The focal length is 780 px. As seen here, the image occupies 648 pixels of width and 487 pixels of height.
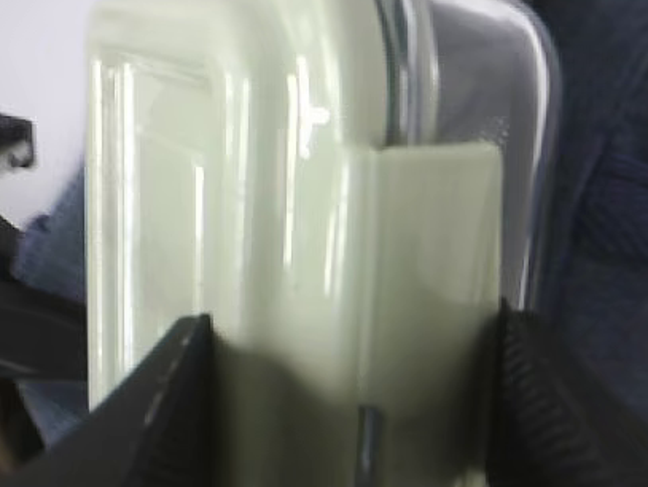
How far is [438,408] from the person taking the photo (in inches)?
3.95

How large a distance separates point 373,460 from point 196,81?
5.8 centimetres

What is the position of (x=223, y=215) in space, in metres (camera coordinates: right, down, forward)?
(-0.013, -0.004, 0.105)

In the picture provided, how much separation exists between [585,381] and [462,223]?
0.94 inches

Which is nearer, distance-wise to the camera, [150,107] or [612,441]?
[612,441]

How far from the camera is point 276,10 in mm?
97

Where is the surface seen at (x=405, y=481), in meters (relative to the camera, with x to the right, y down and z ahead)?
(0.010, 0.030, 0.101)

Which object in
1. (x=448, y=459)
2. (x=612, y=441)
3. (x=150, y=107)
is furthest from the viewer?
(x=150, y=107)

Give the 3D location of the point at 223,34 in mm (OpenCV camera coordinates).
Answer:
(-13, -27, 101)

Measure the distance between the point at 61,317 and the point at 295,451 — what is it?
0.517 ft

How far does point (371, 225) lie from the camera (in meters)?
0.091

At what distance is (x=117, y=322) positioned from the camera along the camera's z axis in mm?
150

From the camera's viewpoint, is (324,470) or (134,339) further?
(134,339)

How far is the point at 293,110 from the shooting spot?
0.095 meters

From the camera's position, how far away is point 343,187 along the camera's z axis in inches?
3.58

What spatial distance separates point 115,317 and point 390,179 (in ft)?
0.258

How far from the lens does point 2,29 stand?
0.687 meters

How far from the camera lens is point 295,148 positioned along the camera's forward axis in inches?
3.76

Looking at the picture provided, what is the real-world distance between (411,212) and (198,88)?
0.042 metres

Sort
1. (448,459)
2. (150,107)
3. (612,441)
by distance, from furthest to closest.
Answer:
(150,107)
(448,459)
(612,441)

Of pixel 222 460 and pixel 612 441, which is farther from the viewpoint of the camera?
pixel 222 460

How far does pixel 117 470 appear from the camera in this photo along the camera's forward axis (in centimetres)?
7.8

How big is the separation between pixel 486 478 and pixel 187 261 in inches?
2.19
